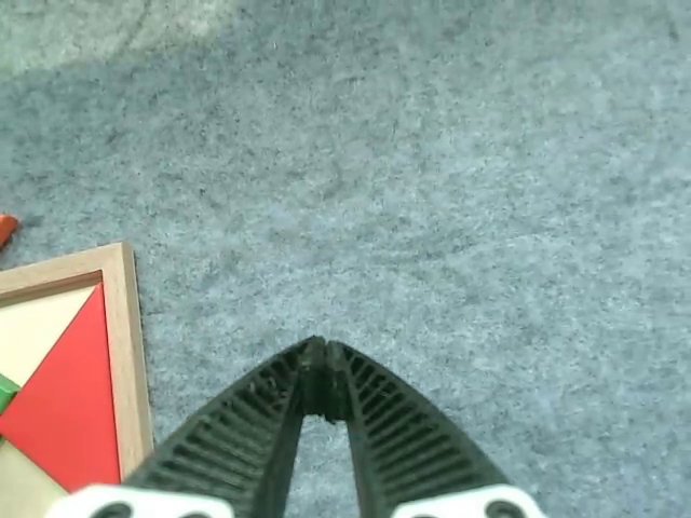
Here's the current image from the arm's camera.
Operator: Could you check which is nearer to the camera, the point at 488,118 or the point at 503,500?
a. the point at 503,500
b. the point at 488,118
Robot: a. the point at 503,500
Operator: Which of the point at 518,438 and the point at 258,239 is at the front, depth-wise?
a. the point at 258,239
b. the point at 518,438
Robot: b. the point at 518,438
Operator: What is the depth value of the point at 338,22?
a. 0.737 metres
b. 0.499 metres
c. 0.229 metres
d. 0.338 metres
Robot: c. 0.229 metres
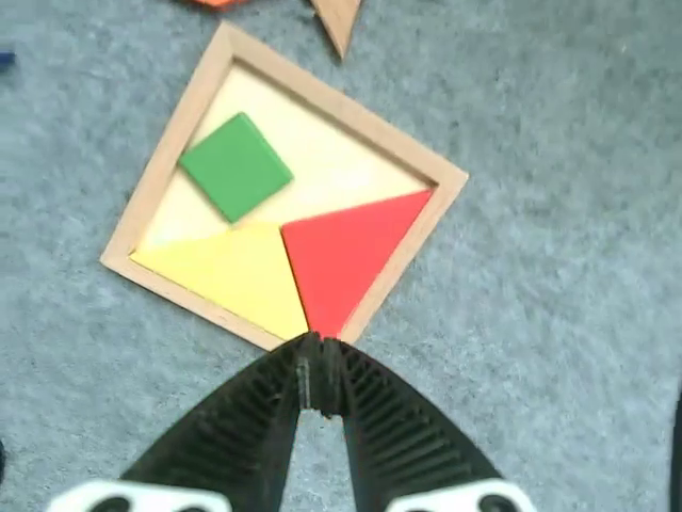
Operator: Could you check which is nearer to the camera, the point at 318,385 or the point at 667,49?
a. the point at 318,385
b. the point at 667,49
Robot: a. the point at 318,385
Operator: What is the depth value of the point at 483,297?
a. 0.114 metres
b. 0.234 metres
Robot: b. 0.234 metres
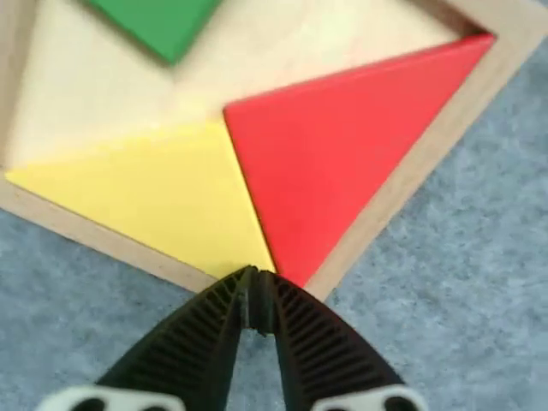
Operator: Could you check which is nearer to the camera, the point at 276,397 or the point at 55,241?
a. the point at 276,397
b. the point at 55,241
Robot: b. the point at 55,241
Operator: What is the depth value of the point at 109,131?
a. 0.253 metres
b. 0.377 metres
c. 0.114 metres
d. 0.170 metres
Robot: c. 0.114 metres
